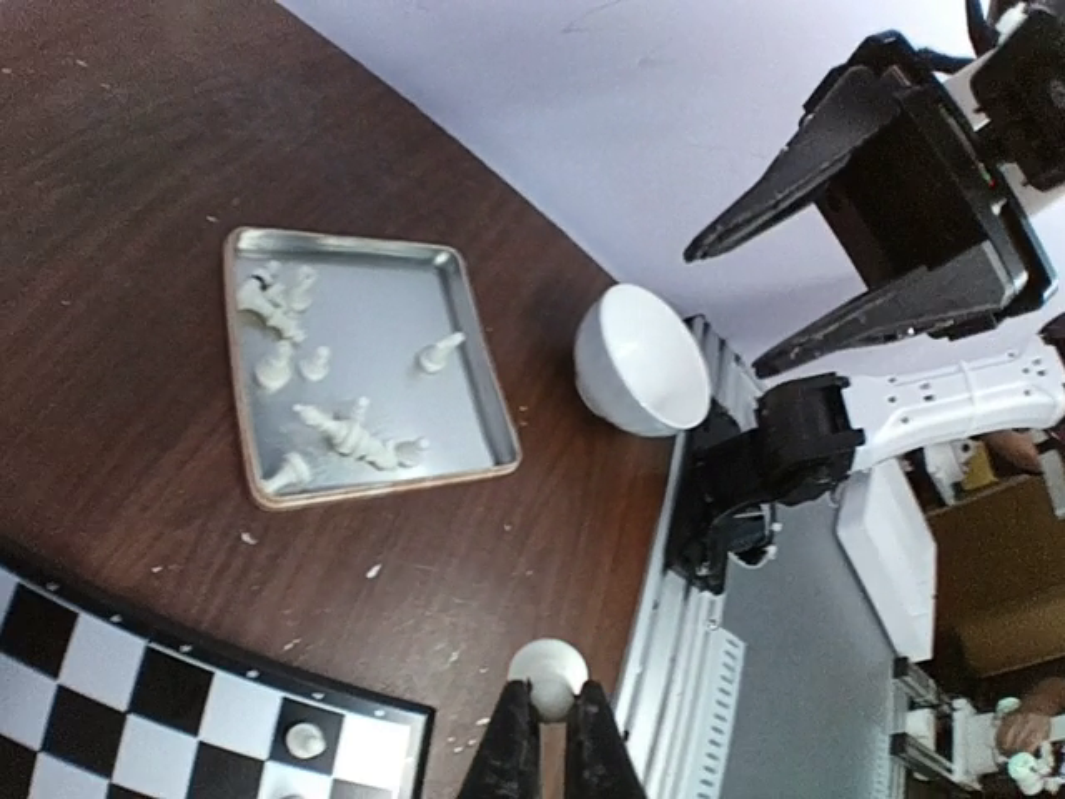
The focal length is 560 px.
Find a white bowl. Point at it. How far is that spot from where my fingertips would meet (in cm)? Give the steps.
Where the fingertips would meet: at (553, 706), depth ≈ 9.3 cm
White bowl: at (641, 358), depth ≈ 44.5 cm
Ahead = object depth − fingertip depth = 44.5 − 9.3 = 35.2 cm
Right of the fingertips ≈ 7.4 cm
Down from the fingertips ≈ -9.9 cm
Distance = √(ahead² + right² + down²) = √(35.2² + 7.4² + (-9.9)²) = 37.3 cm
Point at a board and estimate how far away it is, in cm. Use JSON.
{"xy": [158, 708], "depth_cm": 17.2}
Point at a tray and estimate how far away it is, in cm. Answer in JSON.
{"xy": [383, 317], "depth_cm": 34.5}
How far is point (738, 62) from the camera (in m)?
0.407
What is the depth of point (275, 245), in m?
0.306
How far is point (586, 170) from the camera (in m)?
0.528
